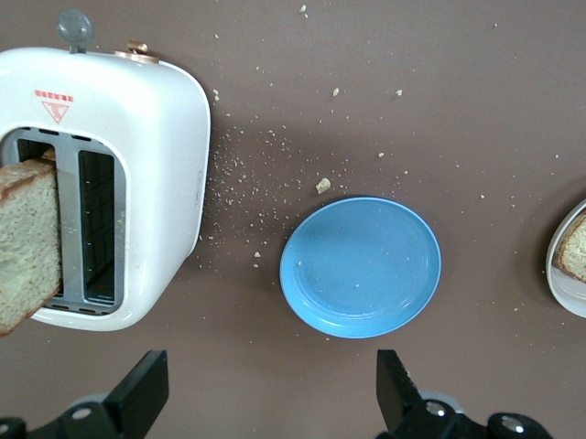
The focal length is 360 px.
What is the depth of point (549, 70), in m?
0.373
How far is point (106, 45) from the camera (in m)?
0.362
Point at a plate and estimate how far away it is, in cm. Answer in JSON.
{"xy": [361, 262], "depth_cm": 45.1}
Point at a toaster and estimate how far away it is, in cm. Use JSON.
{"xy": [123, 116], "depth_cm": 23.6}
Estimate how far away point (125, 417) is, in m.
0.114
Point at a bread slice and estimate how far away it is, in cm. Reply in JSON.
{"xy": [29, 203], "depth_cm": 23.7}
